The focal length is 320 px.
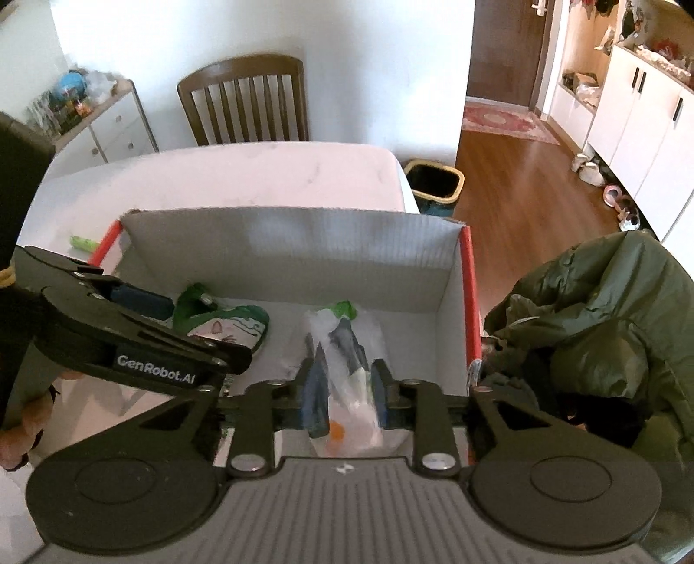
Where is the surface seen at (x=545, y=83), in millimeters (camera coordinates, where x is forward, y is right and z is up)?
(1889, 1653, 1699)

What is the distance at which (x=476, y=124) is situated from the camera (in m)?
1.989

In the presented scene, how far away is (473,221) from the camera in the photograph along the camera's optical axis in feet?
4.701

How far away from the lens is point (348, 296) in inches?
10.64

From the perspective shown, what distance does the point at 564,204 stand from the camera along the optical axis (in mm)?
1500

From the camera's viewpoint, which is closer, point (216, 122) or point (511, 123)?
point (216, 122)

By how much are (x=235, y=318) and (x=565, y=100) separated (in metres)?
2.762

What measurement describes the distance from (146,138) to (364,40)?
3.167ft

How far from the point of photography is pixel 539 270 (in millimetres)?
527

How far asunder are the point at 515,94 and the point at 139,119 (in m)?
2.753

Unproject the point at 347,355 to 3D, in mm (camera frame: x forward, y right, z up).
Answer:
(200, 2, -41)

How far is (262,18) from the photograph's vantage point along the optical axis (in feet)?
2.507

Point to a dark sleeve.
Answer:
(20, 170)

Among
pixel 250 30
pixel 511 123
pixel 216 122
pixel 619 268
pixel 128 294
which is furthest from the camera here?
pixel 511 123

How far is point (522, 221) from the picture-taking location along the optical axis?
1421 millimetres

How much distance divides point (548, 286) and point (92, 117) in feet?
4.673

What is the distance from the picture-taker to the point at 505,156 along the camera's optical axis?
5.780ft

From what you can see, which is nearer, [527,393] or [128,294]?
[128,294]
